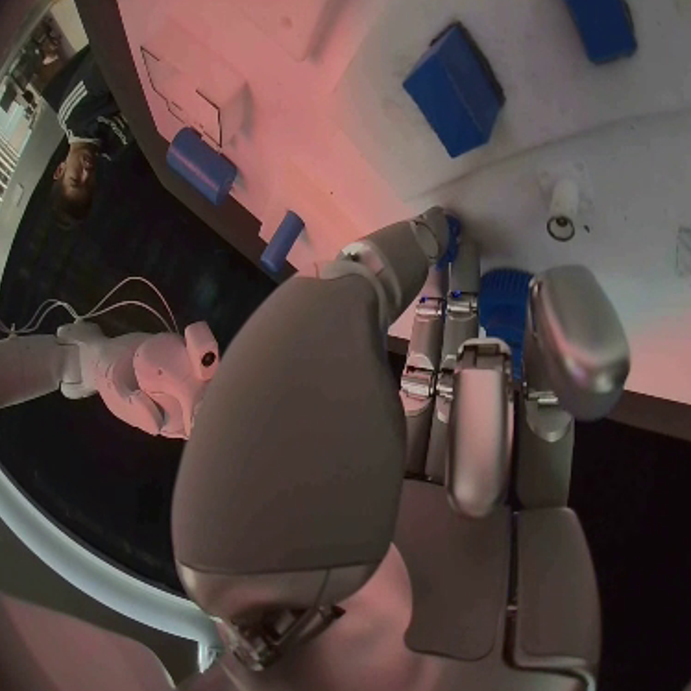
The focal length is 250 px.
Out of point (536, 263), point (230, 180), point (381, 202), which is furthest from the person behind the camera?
point (230, 180)

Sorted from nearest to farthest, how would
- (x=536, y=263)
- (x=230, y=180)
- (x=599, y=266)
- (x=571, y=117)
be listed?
(x=571, y=117)
(x=599, y=266)
(x=536, y=263)
(x=230, y=180)

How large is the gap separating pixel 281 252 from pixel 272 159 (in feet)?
0.182

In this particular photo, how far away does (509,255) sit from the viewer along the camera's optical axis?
105mm

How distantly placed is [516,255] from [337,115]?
0.324 feet

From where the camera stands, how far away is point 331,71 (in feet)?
0.259

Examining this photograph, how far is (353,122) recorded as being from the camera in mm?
90

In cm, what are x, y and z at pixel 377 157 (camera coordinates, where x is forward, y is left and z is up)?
(10.0, -1.3, 6.7)

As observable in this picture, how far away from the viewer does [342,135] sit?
108 mm

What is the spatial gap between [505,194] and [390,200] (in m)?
0.064

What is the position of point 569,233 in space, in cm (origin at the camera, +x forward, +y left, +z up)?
(5.7, -7.1, 2.9)

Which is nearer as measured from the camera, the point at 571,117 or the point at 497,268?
the point at 571,117

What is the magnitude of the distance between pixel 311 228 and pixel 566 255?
0.187m

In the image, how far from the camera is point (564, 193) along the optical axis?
2.29 inches

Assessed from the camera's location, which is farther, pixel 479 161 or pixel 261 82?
pixel 261 82

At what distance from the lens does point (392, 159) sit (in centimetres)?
9.6

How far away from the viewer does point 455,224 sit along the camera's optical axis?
110 millimetres

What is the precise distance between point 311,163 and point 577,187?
140 mm

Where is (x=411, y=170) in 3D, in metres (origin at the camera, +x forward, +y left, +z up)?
(0.094, -0.027, 0.059)

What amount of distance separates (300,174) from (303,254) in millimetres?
109

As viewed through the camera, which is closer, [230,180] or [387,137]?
[387,137]

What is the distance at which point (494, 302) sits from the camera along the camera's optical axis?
0.395ft

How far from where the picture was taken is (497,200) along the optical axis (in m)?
0.084
